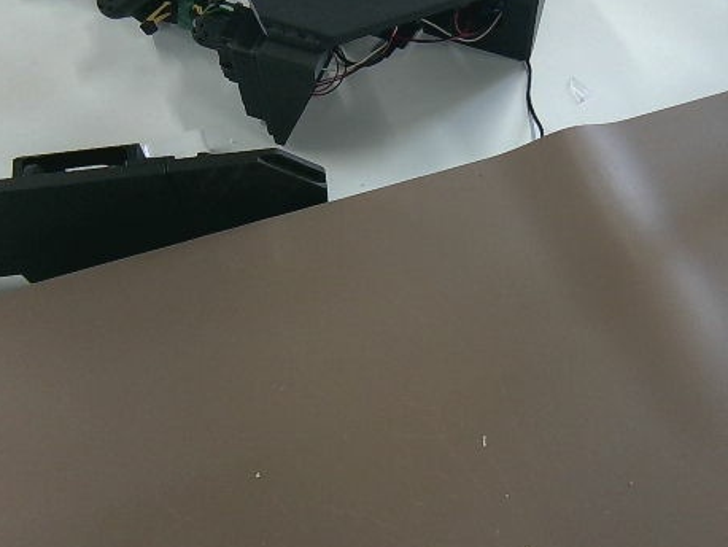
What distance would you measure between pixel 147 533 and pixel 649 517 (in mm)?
314

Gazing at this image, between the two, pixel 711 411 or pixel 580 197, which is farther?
pixel 580 197

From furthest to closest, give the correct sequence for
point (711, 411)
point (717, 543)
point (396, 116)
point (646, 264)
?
point (396, 116), point (646, 264), point (711, 411), point (717, 543)

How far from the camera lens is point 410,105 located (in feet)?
2.38

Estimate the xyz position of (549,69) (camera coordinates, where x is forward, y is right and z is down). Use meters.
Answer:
(0.752, 0.189, -0.208)

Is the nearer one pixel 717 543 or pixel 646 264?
pixel 717 543

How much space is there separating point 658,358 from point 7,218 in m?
0.47

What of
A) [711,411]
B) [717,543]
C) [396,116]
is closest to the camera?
[717,543]

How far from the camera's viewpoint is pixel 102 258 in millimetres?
596

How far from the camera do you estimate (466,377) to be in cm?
49.7

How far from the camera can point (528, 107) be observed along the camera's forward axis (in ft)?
2.39

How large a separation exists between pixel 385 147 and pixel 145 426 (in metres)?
0.35

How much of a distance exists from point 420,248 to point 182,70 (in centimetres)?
34.8

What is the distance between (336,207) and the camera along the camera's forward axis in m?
0.55

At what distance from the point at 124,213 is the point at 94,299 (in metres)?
0.07

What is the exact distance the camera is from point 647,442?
47.8cm

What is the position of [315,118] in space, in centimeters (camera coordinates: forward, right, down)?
(71.9, -4.6, -14.9)

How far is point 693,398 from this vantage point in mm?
491

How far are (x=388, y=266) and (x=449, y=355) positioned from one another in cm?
7.9

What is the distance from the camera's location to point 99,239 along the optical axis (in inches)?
22.54

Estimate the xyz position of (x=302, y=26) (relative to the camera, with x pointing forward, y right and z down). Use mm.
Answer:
(594, -48, -195)

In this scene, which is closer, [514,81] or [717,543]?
[717,543]

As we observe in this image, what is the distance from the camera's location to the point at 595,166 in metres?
0.57
